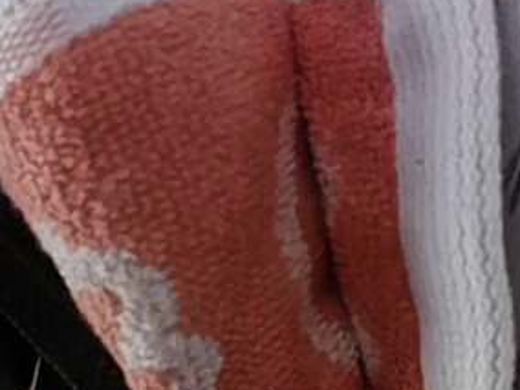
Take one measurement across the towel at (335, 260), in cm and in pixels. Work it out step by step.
Physical span: about 4.6 cm
Opposite edges: (63, 275), (502, 252)
Span in pixels = sqrt((502 - 63)^2 + (275 - 252)^2) = 440 px
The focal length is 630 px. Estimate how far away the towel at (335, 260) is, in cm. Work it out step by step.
Distance = focal length * physical span / span in pixels = 630 * 4.6 / 440 = 6.6 cm
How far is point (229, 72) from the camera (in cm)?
6.4
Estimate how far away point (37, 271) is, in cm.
8.3
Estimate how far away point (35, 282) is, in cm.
8.3
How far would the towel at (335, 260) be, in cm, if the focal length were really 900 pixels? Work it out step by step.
Distance = focal length * physical span / span in pixels = 900 * 4.6 / 440 = 9.4 cm
